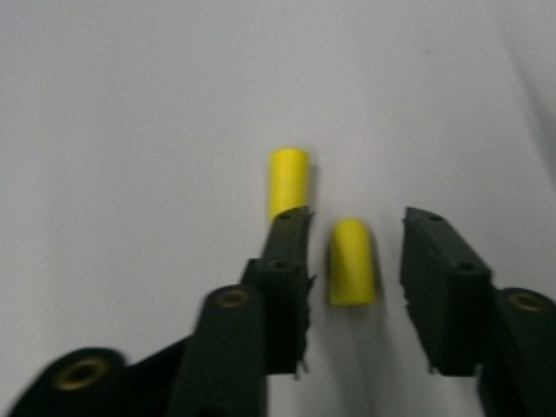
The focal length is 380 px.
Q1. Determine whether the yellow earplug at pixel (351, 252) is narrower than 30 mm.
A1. Yes.

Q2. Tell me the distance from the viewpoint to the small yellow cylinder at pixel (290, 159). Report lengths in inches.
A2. 4.4 in.

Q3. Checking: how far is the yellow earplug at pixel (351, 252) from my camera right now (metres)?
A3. 0.105 m.

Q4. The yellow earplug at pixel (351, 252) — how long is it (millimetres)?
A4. 24 mm.

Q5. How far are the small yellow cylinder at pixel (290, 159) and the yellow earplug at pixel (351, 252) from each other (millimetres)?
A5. 32 mm.

